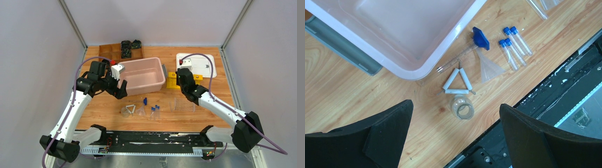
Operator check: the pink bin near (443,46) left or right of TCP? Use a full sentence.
To bring the tool in line with the pink bin near (443,46), nudge it left.
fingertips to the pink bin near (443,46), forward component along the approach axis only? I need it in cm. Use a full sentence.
Along the gripper's pointing direction, the pink bin near (443,46) lies ahead of the fingertips by 8cm.
